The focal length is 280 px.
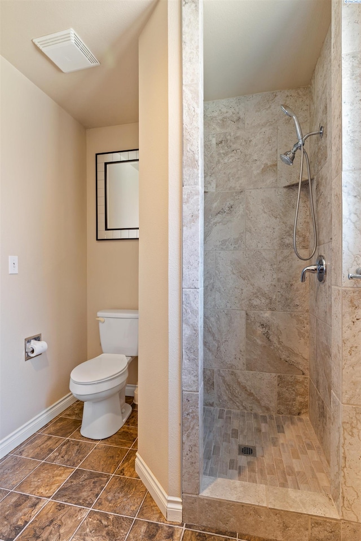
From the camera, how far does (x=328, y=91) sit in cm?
157

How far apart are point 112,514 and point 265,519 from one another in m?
0.70

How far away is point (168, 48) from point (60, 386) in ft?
7.94

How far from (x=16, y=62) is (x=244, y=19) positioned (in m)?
1.43

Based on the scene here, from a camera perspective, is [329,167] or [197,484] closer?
[197,484]

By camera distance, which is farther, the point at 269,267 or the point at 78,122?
the point at 78,122

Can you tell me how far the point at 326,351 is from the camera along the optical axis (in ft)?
5.29

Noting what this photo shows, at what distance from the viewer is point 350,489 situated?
45.3 inches

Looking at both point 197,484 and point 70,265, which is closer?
point 197,484

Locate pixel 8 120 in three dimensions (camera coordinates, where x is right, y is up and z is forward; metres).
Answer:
(-1.11, 0.97, 1.83)

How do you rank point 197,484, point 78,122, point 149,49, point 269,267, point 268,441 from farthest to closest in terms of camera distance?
point 78,122
point 269,267
point 268,441
point 149,49
point 197,484

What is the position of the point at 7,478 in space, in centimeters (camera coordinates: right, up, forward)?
(-96, -116, 158)

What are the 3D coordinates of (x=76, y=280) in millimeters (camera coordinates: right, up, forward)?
(-937, -89, 2570)

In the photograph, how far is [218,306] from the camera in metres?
2.21

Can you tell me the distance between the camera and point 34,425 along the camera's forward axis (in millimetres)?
2027

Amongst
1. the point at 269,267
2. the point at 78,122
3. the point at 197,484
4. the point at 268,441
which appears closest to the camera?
the point at 197,484

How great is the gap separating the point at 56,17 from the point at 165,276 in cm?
151

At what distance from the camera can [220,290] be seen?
2.21 m

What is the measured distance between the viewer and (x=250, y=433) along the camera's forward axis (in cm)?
188

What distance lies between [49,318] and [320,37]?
2570 mm

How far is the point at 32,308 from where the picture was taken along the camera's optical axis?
81.0 inches

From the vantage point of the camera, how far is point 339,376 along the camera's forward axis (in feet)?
3.87

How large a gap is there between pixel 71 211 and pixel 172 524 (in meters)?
2.25
